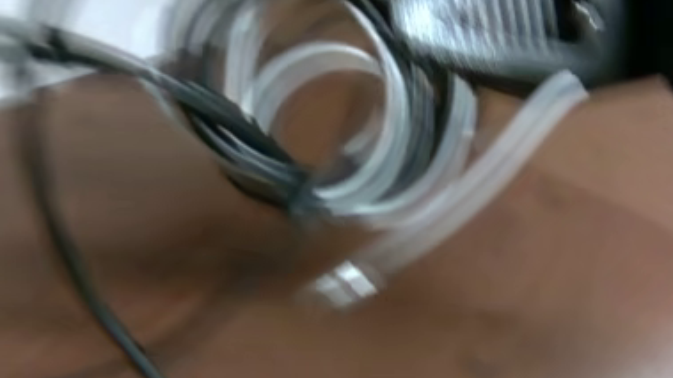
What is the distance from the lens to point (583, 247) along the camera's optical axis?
29.15 inches

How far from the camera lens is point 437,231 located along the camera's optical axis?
0.661m

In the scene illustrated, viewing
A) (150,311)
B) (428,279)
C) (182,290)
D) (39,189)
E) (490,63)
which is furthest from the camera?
(428,279)

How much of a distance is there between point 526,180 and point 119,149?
0.562 m

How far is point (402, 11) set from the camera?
0.197m

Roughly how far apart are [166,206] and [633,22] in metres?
0.426

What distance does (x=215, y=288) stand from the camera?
467 mm

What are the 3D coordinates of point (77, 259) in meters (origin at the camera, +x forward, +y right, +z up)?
(0.440, -0.209, -0.057)

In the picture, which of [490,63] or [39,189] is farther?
[39,189]

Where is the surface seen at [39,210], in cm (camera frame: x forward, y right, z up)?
(47.2, -25.7, -1.8)

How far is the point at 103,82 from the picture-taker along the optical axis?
27.48 inches

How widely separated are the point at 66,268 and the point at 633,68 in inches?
15.54

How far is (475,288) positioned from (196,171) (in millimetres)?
309

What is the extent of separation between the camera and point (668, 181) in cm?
83.6

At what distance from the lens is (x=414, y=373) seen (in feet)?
1.525

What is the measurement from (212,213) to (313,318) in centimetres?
15.1

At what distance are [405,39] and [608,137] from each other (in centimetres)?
73.3

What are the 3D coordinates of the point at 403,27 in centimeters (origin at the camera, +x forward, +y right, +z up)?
(19.8, 2.1, 5.3)

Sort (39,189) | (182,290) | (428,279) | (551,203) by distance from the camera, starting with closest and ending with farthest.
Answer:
(182,290)
(39,189)
(428,279)
(551,203)

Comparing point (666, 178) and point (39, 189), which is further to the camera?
point (666, 178)

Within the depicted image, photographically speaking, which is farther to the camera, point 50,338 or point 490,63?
point 50,338

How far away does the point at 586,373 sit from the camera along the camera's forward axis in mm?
537

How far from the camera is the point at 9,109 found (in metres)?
0.585
